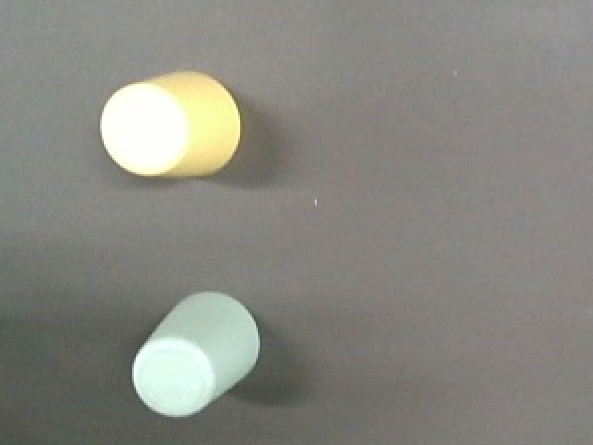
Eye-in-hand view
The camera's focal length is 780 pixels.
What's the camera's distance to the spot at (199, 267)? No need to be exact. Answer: about 61 cm
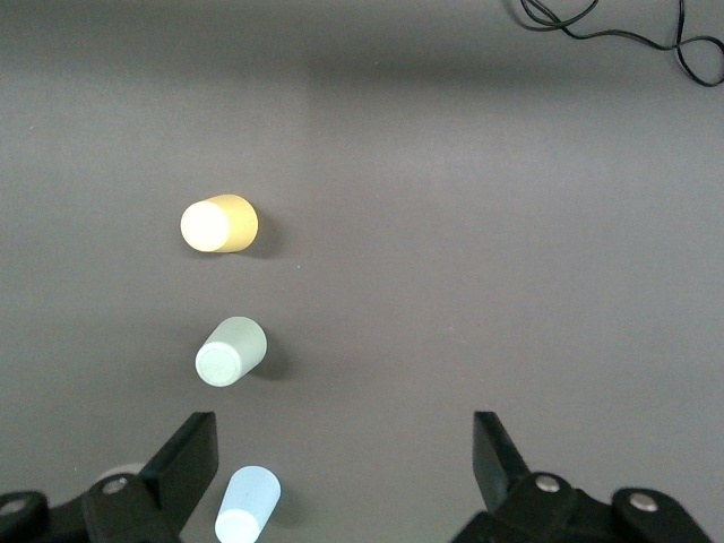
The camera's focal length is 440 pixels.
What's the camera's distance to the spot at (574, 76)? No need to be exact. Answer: about 54 cm
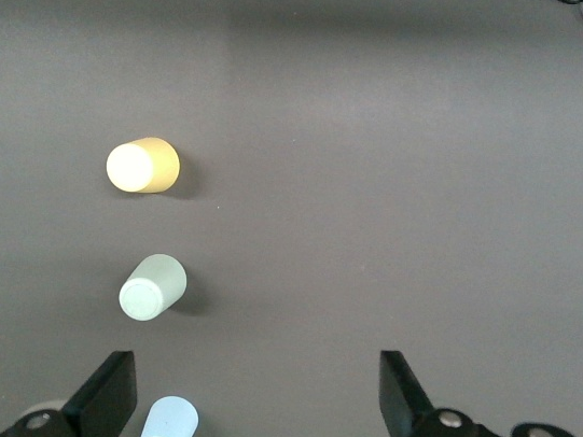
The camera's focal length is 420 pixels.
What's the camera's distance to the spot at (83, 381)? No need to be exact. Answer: about 62 cm
